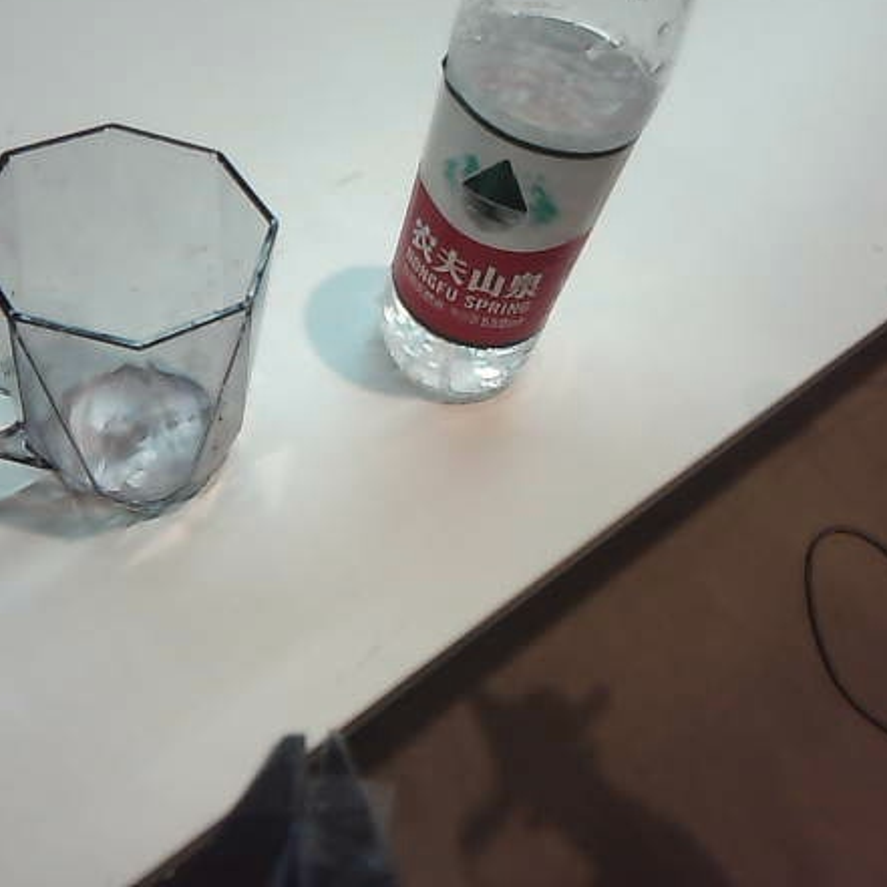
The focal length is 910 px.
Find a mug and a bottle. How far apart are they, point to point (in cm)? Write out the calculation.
Mug: pixel (111, 314), depth ≈ 30.0 cm
Bottle: pixel (503, 226), depth ≈ 27.2 cm
Gap across the image ≈ 12.8 cm
Depth gap = 30.0 - 27.2 = 2.8 cm
Distance = √(gap across the image² + depth gap²) = √(12.8² + 2.8²) = 13.1 cm
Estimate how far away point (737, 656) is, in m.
1.097
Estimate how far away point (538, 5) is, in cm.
23.4
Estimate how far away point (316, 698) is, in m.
0.285
